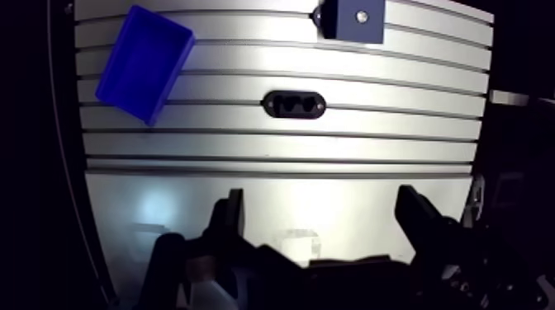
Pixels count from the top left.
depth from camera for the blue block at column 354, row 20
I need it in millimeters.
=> 412 mm
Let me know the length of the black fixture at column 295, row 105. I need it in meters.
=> 0.110 m
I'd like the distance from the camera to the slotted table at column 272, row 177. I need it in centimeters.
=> 55.6 cm
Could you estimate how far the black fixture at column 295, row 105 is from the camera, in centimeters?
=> 50.5 cm
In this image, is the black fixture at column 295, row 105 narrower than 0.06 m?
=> yes
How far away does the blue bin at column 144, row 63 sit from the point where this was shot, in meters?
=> 0.483 m
